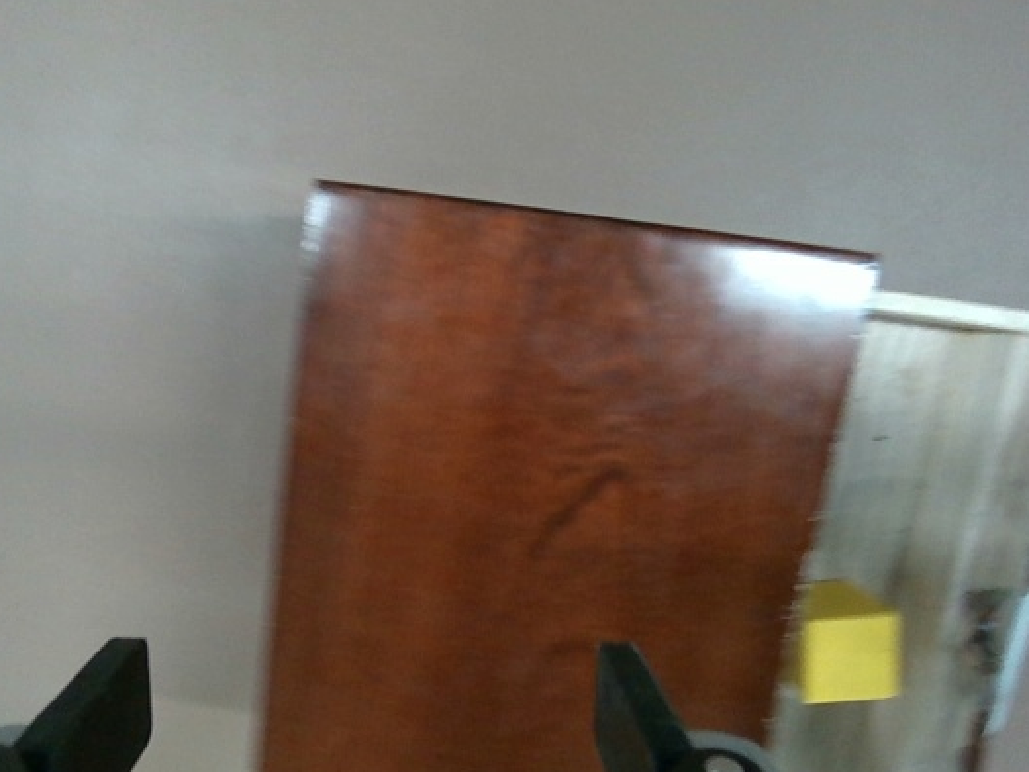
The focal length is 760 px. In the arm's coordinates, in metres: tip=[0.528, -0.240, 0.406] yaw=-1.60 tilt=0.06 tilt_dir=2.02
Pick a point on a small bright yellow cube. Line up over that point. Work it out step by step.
Small bright yellow cube: at (851, 631)
Where the gripper would land: (420, 476)
Gap right in the image ≈ 0.230 m
Gap up in the image ≈ -0.098 m
Image right, in the arm's axes = (cos(yaw), sin(yaw)) = (cos(-1.60), sin(-1.60)) = (-0.029, -1.000)
Image up, in the arm's axes = (-sin(yaw), cos(yaw)) = (1.000, -0.029)
Move = gap right × image right + gap up × image up = 0.230 × (-0.029, -1.000) + (-0.098) × (1.000, -0.029) = (-0.105, -0.227) m
New position = tip + move = (0.528, -0.240) + (-0.105, -0.227) = (0.423, -0.467) m
Distance to move = √((-0.105)² + (-0.227)²) = 0.250 m
Lined up to begin with (within 0.02 m)? 0.250 ≥ 0.02, so no
